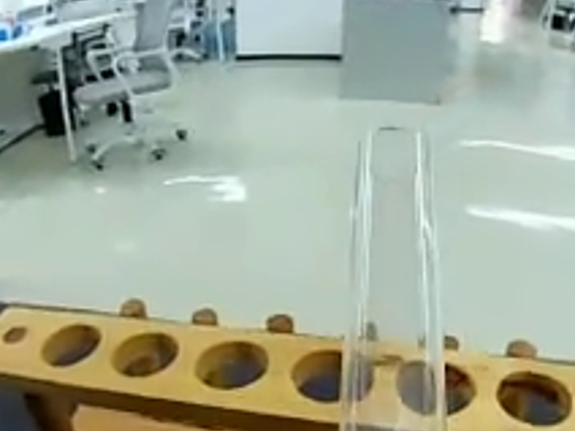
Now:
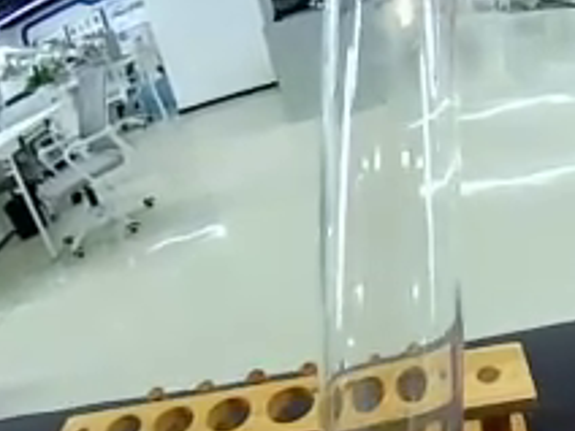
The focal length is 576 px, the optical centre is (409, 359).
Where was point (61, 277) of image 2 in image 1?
[73, 183]
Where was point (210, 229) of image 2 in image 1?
[235, 177]
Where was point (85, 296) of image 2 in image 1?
[90, 209]
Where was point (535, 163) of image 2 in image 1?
[574, 207]
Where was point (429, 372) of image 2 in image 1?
moved
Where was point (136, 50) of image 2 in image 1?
out of view
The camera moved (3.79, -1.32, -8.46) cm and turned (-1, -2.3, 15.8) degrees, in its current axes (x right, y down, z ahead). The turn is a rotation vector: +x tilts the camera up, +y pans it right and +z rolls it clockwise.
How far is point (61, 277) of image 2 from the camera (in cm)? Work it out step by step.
Match in image 1: (73, 183)
Lens distortion: too large to triangulate
Depth by eye ≈ 252.5 cm
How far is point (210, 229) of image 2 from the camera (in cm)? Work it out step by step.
Match in image 1: (235, 177)
Lens distortion: too large to triangulate
Depth by eye ≈ 253.3 cm
